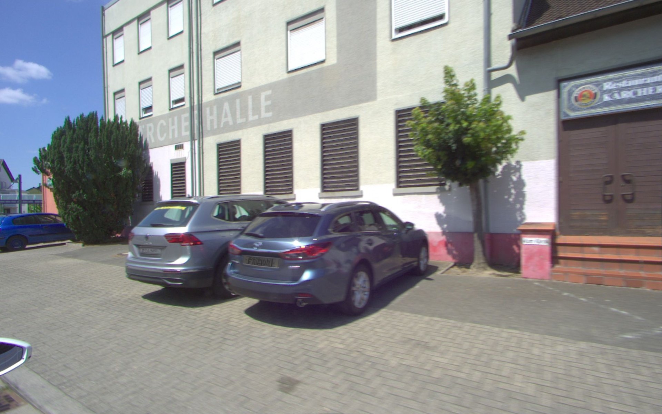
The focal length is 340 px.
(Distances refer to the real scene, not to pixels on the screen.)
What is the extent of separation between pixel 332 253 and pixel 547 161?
19.0 feet

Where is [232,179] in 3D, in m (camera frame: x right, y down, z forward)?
(-3.74, -1.21, 12.80)

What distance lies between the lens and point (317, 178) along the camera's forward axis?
10.5 metres

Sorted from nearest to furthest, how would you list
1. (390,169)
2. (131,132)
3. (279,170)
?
(390,169), (279,170), (131,132)

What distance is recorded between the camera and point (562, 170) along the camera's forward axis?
23.5 feet

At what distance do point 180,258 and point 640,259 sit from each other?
7297mm

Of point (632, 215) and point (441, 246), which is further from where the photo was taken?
point (441, 246)

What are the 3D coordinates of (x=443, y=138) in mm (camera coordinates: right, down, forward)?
(2104, -1346, 6342)

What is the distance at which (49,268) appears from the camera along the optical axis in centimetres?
882

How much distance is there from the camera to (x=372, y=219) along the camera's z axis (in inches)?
305

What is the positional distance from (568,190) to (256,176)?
354 inches

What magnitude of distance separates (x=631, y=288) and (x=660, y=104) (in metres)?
3.46

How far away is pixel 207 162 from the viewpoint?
1334cm

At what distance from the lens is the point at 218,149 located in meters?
13.0

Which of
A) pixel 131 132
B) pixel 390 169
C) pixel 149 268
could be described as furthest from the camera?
pixel 131 132

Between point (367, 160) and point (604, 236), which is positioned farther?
point (367, 160)

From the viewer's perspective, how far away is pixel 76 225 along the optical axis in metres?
13.7

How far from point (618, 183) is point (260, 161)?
31.6 ft

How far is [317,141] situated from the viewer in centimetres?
1045

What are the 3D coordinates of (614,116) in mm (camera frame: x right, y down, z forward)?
(5588, -1839, 6675)

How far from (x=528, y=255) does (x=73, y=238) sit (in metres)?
17.5

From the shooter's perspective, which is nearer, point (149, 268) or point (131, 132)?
point (149, 268)

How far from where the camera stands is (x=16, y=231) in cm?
1345
